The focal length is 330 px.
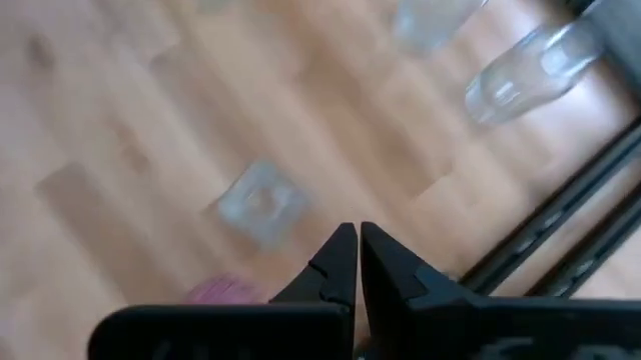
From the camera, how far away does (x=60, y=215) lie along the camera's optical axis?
274 mm

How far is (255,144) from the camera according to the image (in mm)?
304

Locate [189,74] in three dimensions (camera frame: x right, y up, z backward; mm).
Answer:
(-130, 100, -305)

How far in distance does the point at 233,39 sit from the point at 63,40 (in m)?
0.15

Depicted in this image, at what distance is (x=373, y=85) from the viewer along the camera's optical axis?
328 millimetres

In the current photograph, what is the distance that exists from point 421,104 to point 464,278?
0.18 m

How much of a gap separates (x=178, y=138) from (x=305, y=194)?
0.13 metres

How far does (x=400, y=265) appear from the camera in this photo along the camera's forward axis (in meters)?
0.07

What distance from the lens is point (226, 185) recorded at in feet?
0.97

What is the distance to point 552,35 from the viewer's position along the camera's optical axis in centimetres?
25.3

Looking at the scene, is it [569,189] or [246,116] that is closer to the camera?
[246,116]

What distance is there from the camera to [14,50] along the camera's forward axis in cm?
28.7

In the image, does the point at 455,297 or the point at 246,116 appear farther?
the point at 246,116

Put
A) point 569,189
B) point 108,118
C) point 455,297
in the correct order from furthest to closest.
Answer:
point 569,189, point 108,118, point 455,297

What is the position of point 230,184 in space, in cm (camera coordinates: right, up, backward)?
(-8.8, -0.4, -29.6)

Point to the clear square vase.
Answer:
[262, 203]

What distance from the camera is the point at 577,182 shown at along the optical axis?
33.2 centimetres

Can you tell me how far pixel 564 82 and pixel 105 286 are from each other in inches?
16.37
